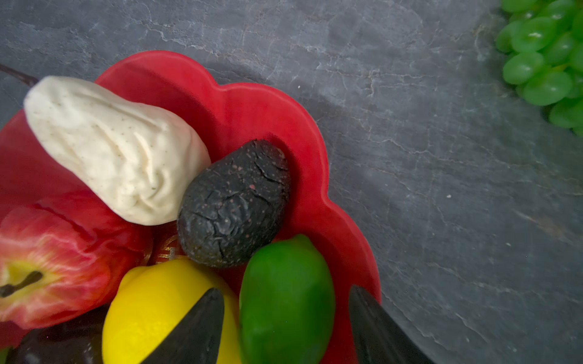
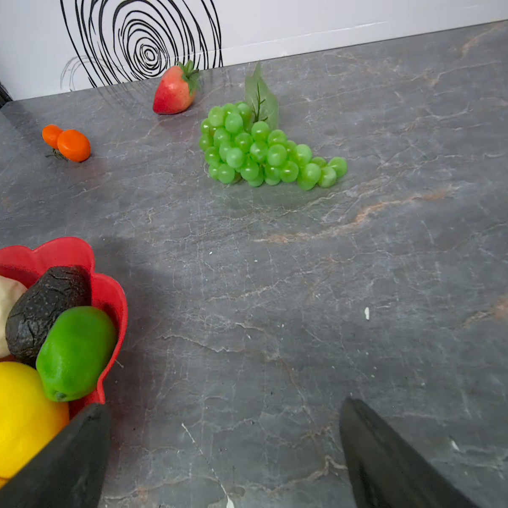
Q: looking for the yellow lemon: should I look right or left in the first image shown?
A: Left.
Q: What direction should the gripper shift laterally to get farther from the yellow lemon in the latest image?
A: Right.
